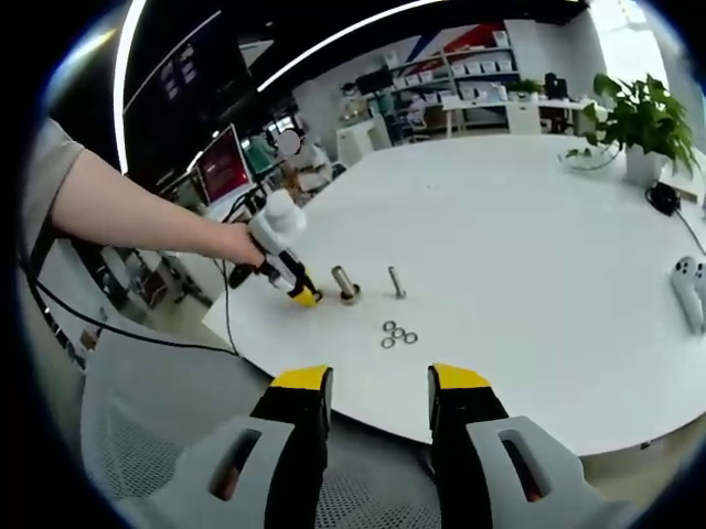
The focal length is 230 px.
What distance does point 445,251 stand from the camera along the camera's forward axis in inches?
15.76

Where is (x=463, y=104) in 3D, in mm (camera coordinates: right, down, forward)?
(1094, -1898, 2117)

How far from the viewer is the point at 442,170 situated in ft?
2.281

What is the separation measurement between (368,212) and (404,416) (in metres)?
0.516

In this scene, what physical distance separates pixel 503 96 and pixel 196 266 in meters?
4.050

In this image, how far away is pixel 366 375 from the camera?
0.905 ft

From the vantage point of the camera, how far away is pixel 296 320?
40.0cm

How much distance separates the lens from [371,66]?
372.2 cm

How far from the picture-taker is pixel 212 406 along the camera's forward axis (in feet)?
0.983

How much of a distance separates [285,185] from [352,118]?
257.7 centimetres

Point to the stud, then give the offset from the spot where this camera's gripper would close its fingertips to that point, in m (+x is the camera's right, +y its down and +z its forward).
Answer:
(345, 283), offset (-0.051, -0.025, 0.239)

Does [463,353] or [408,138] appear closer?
[463,353]

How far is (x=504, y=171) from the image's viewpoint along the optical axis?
22.11 inches

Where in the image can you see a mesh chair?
[166, 463]

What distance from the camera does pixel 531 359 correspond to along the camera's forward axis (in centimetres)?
20.7

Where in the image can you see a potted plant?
[640,121]

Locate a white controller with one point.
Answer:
[688, 284]

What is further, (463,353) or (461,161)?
(461,161)

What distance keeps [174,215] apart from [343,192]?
66.3 cm

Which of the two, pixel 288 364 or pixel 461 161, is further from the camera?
pixel 461 161

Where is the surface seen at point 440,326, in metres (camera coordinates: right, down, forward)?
(0.092, 0.082, 0.293)
